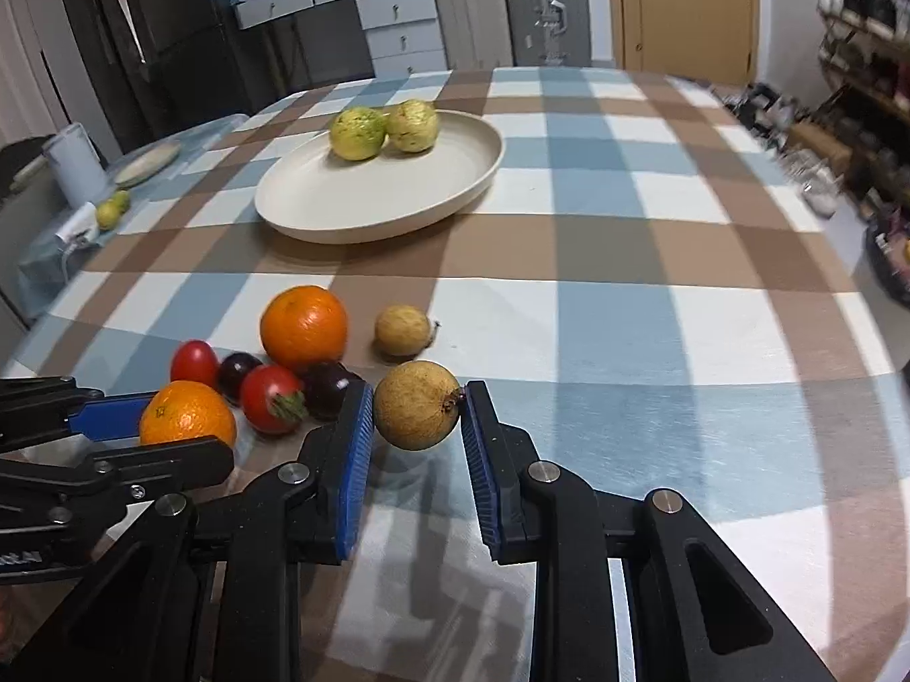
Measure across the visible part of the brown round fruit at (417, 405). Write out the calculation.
True span: about 2.8 cm
Edge pixels: (417, 360), (417, 451)
Apparent span = 451 - 360 = 91 px
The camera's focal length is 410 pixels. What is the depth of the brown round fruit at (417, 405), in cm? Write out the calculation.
Depth = focal length * true span / apparent span = 410 * 2.8 / 91 = 12.6 cm
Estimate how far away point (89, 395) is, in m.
0.13
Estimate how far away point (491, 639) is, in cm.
10.1
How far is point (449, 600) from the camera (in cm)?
11.4
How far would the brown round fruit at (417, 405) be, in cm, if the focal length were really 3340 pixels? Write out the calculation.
Depth = focal length * true span / apparent span = 3340 * 2.8 / 91 = 102.8 cm
